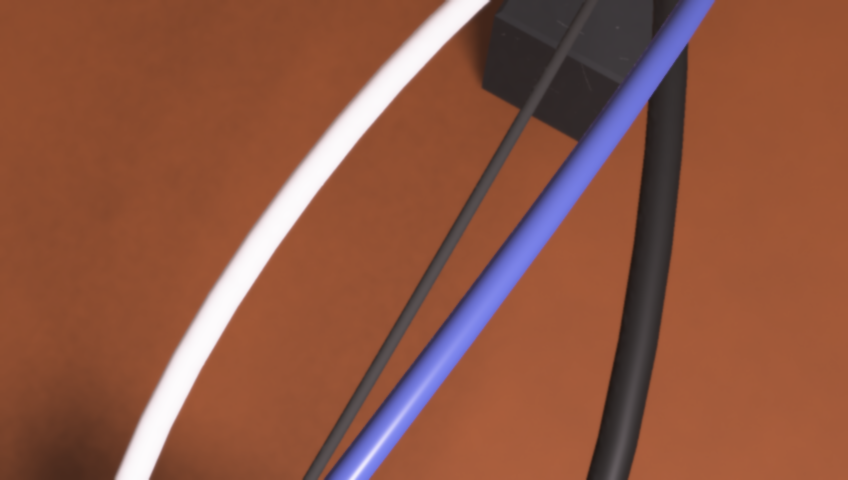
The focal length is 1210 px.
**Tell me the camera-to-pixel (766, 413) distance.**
Around 52.8 centimetres

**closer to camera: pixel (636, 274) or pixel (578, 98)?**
Pixel (636, 274)

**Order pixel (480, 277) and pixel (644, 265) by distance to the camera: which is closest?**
Pixel (480, 277)

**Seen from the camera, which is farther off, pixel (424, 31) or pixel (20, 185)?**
Pixel (20, 185)

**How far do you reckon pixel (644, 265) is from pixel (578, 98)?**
Around 19.6 centimetres

